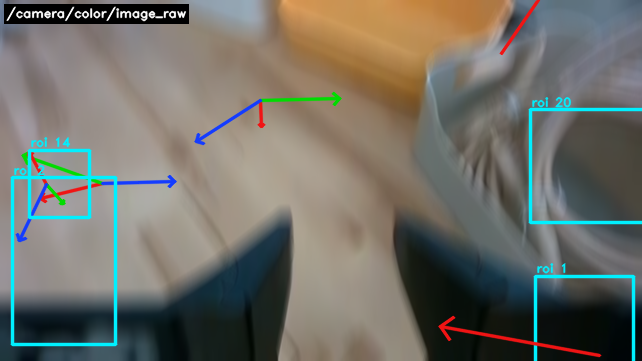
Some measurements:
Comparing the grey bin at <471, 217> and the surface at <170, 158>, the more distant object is the surface at <170, 158>.
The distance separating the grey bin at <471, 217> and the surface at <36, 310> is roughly 8.6 inches.
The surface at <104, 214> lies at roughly 9.8 inches from the camera.
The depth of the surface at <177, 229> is 9.5 inches.
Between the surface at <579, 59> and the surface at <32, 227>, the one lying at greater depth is the surface at <32, 227>.
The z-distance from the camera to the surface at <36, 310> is 1.4 inches.
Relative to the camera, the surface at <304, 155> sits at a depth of 10.8 inches.
